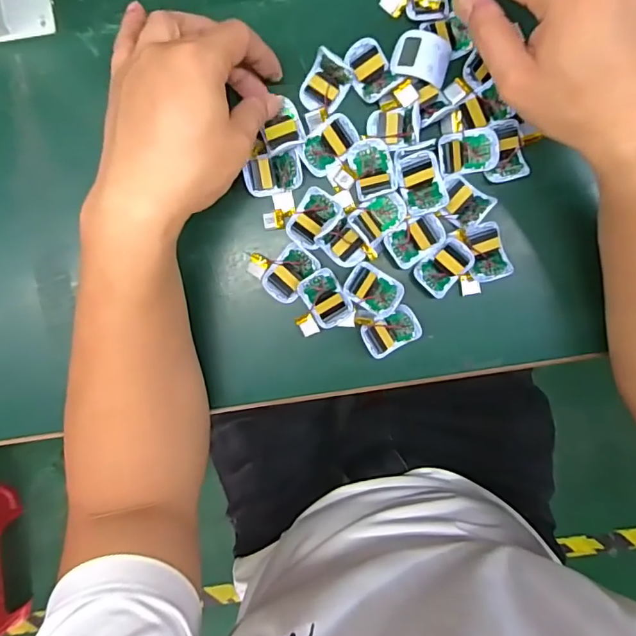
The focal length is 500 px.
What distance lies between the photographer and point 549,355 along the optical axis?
0.387 metres

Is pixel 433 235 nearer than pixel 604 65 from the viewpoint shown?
No

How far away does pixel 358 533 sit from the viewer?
41.1cm

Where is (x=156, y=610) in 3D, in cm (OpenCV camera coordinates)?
(-9.4, 16.9, 28.7)

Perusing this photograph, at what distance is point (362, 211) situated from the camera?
14.54 inches

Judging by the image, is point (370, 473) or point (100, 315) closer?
point (100, 315)

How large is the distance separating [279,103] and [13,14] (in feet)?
0.676

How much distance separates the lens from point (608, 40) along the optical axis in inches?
10.06

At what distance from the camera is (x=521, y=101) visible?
290 mm

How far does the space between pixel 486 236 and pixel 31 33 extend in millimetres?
364

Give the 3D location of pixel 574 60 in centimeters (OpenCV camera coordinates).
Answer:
(13.6, -13.7, 26.4)

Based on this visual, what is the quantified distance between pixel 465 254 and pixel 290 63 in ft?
0.623

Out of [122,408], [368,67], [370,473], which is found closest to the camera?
[122,408]

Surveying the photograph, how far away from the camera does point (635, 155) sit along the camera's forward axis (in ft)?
0.893

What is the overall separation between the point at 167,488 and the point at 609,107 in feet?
1.181

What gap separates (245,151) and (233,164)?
0.040 feet

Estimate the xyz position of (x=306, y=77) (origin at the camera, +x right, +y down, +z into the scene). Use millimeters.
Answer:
(-9, -175, 362)

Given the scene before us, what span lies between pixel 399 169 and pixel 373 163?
0.020 metres

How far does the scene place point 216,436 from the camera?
1.806 feet

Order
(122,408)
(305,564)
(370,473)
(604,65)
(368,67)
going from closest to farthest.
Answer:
(604,65)
(122,408)
(368,67)
(305,564)
(370,473)

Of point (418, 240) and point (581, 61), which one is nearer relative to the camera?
point (581, 61)

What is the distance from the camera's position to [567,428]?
549 millimetres

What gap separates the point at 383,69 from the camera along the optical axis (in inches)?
14.20
